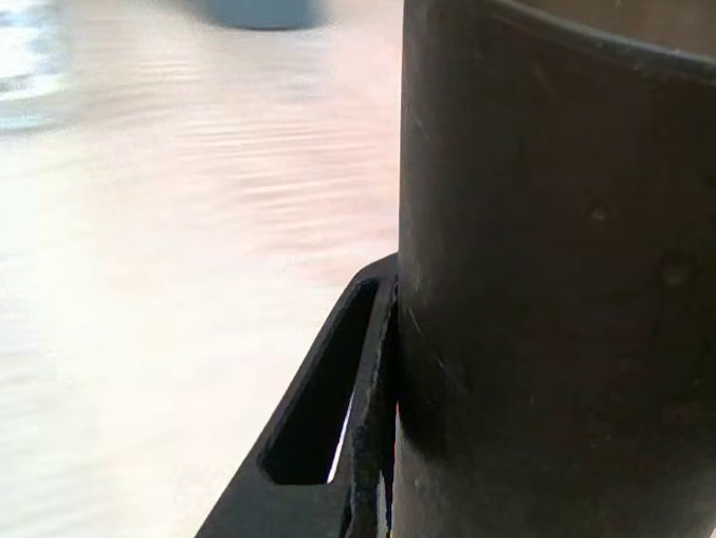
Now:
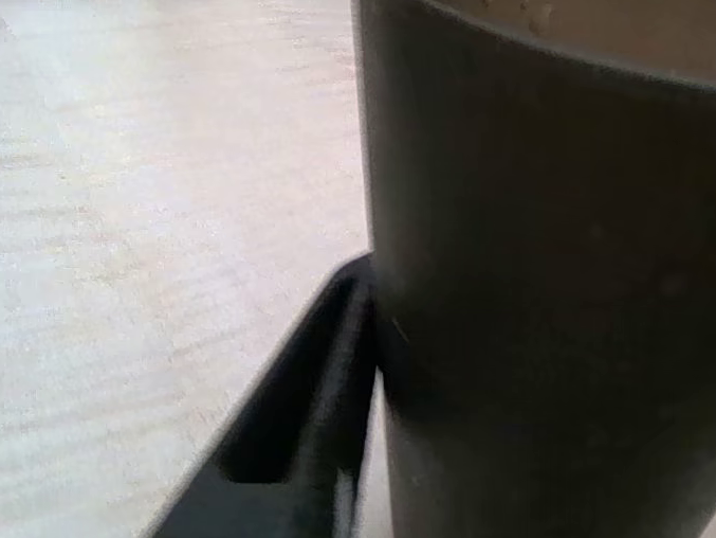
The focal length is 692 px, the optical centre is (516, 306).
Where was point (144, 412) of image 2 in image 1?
[65, 522]
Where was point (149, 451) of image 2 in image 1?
out of view
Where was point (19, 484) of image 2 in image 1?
out of view
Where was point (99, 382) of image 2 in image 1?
[32, 501]
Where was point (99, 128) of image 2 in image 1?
[33, 272]
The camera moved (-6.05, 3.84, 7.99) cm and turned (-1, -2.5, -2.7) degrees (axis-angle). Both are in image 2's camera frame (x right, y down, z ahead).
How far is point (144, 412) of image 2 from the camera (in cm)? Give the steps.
Same point in image 1: (65, 522)
Lens distortion: small
With the camera's turn undone = (65, 522) rotated by (1, 2.5, 2.7) degrees = (100, 483)
Parallax in y = 483 - 412 = 71 px
Pixels from centre = 483 - 306 = 177 px
Depth = (focal length · move down - pixels from centre · move ahead) / parallax = (692 · 3.84 - 177 · 7.99) / 71 = (2657.28 - 1414.23) / 71 = 1243.05 / 71 = 17.5 cm
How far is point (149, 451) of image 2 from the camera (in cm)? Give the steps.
Same point in image 1: out of view, so can't triangulate
Depth ≈ 16.2 cm
